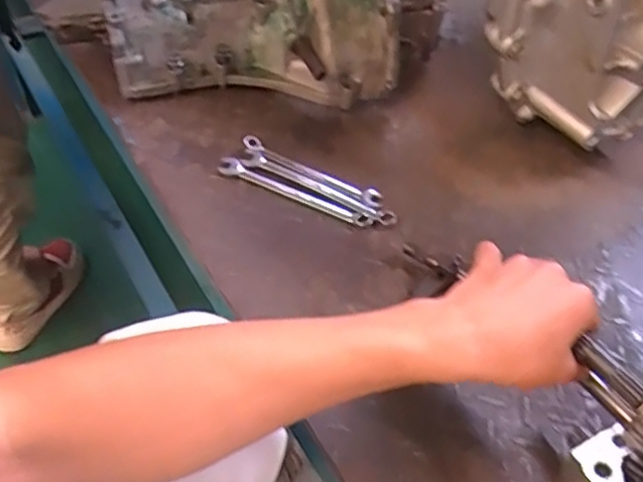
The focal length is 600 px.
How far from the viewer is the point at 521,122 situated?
0.679 metres

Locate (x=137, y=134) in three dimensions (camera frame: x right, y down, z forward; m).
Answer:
(-0.192, -0.111, 0.631)

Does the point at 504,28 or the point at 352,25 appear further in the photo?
the point at 352,25

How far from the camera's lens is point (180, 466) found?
0.311 metres

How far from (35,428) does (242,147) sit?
0.395 meters

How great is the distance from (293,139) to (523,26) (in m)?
0.251

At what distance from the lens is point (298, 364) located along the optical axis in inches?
12.39

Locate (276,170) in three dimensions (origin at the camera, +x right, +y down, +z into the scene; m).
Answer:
(-0.046, -0.072, 0.610)

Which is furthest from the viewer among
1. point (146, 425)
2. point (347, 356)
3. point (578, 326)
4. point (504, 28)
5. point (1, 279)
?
point (1, 279)

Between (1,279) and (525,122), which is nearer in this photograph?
(525,122)

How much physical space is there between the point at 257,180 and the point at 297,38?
173 mm

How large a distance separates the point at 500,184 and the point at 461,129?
0.315 feet

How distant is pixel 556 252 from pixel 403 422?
0.241m

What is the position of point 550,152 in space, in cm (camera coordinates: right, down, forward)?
(25.1, -9.8, 66.5)

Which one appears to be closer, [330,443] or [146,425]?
[146,425]

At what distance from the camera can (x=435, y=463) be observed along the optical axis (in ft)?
1.408

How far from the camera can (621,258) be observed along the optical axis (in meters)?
0.576

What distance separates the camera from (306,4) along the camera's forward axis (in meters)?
0.631

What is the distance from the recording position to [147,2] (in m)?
0.633

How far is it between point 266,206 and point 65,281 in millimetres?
865

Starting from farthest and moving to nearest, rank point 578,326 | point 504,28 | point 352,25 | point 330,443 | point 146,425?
point 352,25
point 504,28
point 330,443
point 578,326
point 146,425

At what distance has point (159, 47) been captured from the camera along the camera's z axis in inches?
25.13

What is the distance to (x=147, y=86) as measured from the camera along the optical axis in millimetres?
654
